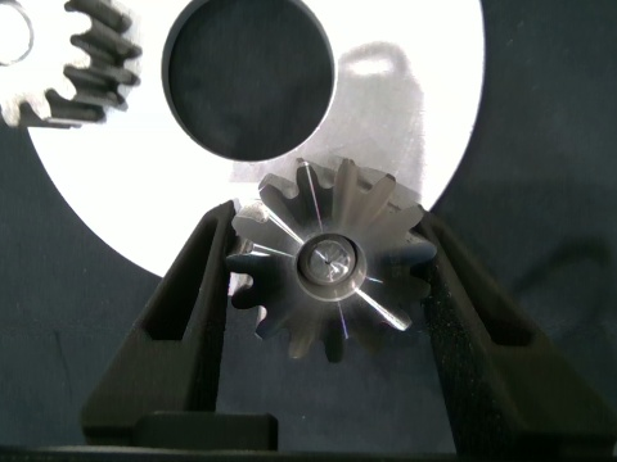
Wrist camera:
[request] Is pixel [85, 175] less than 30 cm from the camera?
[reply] Yes.
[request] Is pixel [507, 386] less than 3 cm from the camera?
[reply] No.
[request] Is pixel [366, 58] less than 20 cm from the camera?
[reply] Yes.
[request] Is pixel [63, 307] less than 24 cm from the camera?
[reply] Yes.
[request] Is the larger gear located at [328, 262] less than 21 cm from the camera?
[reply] Yes.
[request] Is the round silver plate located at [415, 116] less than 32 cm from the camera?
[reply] Yes.
